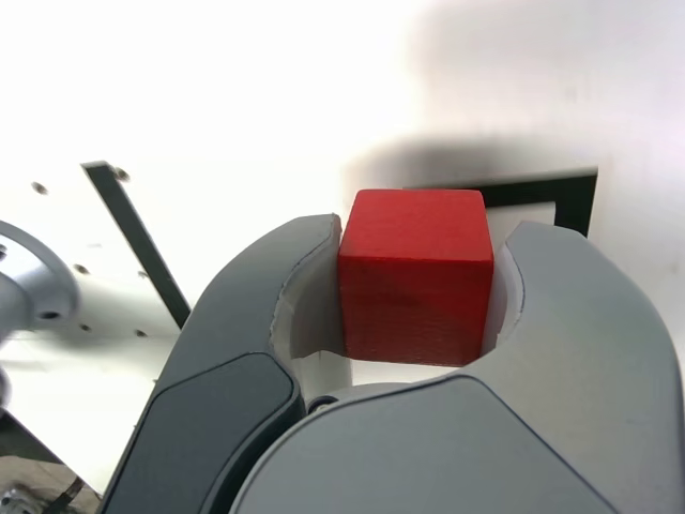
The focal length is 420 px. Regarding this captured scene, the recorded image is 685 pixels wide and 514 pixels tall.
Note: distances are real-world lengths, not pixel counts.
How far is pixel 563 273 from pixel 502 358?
0.027 meters

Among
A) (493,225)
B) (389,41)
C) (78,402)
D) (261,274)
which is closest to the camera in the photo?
(261,274)

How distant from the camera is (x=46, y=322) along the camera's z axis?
328 millimetres

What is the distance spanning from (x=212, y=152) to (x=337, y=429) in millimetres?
208

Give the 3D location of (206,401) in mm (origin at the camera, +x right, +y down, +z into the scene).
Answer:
(-22, 23, 68)

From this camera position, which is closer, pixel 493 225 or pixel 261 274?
pixel 261 274

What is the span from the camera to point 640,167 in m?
0.203

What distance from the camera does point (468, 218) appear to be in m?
0.116

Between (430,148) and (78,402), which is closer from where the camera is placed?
(430,148)

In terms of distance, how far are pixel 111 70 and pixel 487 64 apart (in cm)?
18.7

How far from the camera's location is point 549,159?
0.207 meters

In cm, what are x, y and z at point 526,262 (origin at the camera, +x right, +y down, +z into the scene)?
(3.8, 0.1, 8.4)

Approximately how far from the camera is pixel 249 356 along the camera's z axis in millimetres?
75

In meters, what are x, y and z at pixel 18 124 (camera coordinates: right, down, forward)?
(-0.188, -0.078, 0.243)

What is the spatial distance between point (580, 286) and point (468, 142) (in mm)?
148

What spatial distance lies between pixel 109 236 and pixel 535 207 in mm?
270

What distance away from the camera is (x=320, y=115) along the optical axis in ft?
0.696

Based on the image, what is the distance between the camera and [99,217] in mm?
276

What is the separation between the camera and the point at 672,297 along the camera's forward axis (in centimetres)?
24.6

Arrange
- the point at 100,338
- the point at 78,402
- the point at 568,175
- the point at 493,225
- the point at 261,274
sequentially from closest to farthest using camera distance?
the point at 261,274 < the point at 568,175 < the point at 493,225 < the point at 100,338 < the point at 78,402

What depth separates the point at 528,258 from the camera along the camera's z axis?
8.6 centimetres

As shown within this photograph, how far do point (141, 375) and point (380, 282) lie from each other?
0.353 metres
